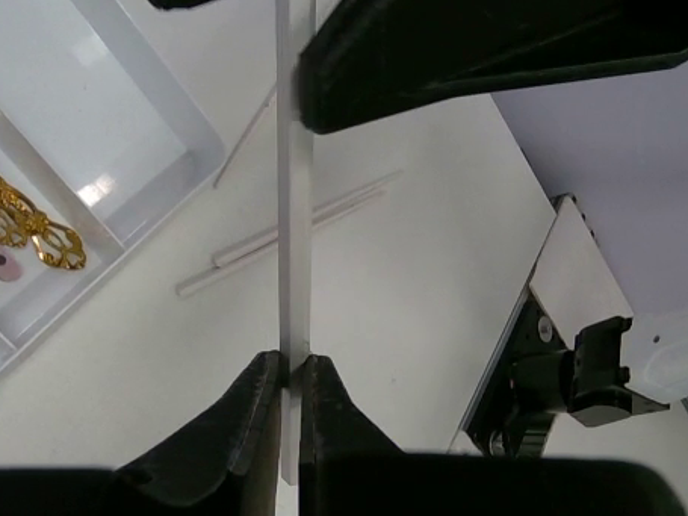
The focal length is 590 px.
The depth at the bench located at 409,306 is 53.3 cm.
The z-distance from the camera to pixel 41,363 is 31.0 cm.
The depth of pixel 351,332 is 47.8 cm.
The straight-line distance between the bench located at 409,306 and pixel 24,318 is 32.3 cm.
With pixel 291,416 set to zero depth, pixel 24,318 sits at 16.7 cm.
Depth comparison of pixel 593,394 and pixel 114,62: the farther is pixel 593,394.
